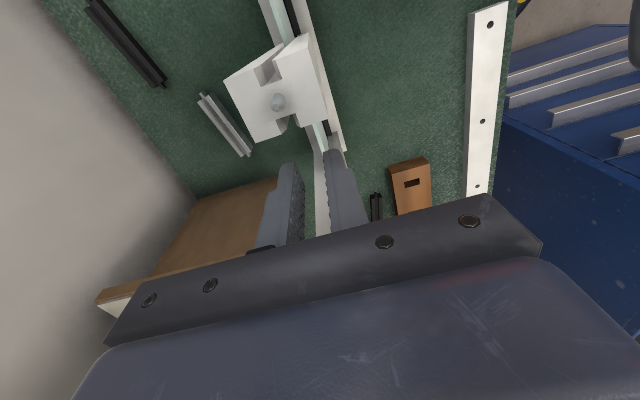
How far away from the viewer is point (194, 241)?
12.94 inches

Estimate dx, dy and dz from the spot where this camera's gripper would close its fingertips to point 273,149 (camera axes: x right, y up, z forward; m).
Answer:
(-0.070, 0.061, 0.227)

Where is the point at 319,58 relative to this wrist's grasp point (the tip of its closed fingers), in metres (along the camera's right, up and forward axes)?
(0.004, 0.149, 0.131)

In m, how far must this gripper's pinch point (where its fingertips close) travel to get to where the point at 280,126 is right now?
0.049

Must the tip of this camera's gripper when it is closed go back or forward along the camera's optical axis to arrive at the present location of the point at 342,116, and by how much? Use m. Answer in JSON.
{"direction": "forward", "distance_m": 0.200}

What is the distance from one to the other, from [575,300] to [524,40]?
1.416m

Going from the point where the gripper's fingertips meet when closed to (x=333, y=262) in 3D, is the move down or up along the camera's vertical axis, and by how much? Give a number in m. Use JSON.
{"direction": "down", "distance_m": 0.036}

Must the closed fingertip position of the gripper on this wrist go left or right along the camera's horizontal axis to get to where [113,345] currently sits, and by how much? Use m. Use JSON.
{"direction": "left", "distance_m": 0.052}

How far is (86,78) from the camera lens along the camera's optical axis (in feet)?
1.019

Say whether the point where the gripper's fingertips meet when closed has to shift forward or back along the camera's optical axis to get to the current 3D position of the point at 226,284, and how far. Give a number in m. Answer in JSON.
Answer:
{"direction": "back", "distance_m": 0.088}

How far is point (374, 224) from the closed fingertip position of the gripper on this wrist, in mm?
94

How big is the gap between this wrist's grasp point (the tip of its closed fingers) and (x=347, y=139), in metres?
0.239

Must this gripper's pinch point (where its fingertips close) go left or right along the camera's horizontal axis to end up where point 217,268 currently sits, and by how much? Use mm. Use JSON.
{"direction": "left", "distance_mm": 27}

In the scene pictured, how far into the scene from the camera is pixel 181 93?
0.329 metres

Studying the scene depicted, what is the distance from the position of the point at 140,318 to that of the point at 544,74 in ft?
3.639

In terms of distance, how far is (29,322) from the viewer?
0.204 meters

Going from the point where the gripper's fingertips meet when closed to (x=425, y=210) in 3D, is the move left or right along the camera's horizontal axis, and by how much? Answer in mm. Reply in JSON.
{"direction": "right", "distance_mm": 33}

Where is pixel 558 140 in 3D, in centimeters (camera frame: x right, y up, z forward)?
(51.0, 12.7, 51.3)

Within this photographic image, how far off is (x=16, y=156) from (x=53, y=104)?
0.078 m

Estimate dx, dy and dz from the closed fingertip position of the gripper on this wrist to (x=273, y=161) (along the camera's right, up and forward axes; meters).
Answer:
(-0.072, 0.044, 0.240)
